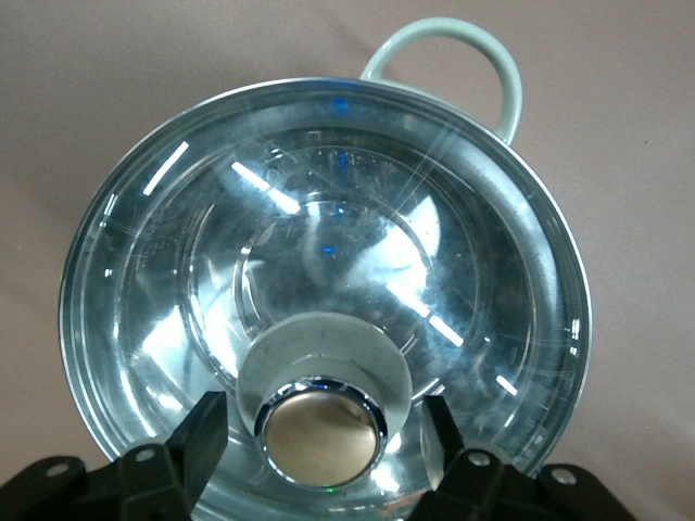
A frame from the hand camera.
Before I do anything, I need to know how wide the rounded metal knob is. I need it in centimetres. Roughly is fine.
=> 3 cm
